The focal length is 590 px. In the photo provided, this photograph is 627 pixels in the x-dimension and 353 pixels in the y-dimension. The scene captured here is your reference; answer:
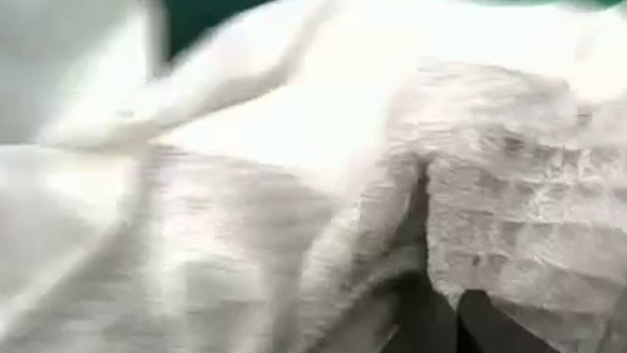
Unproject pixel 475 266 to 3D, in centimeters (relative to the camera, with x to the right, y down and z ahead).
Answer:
(3.3, 1.8, 11.5)

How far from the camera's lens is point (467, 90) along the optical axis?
133mm

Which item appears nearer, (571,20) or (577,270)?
(577,270)

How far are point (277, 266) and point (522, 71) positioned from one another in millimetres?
73

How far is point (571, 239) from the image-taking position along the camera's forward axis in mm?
114

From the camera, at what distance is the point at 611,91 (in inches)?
5.25

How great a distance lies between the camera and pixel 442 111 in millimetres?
129

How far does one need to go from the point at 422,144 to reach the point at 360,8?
60mm

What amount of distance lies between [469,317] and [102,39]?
0.646ft

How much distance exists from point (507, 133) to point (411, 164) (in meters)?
0.022

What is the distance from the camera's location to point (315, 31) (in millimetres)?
167

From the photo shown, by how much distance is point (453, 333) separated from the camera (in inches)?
3.21

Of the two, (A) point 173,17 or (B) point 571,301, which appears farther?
(A) point 173,17

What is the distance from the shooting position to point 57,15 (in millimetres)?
239

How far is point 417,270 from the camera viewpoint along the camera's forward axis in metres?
0.122

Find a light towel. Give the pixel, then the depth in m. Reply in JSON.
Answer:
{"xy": [537, 233], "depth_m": 0.116}

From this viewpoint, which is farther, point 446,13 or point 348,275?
point 446,13

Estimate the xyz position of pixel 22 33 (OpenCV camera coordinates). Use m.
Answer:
(-0.105, -0.052, 0.237)
